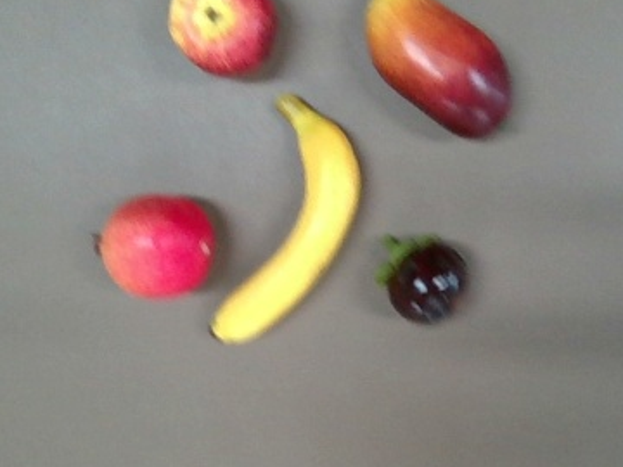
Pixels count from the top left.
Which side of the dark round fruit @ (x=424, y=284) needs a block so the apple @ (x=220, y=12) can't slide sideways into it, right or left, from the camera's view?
Left.
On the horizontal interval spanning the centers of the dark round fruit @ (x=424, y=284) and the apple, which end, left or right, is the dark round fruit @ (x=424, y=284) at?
Right.
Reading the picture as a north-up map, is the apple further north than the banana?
Yes.
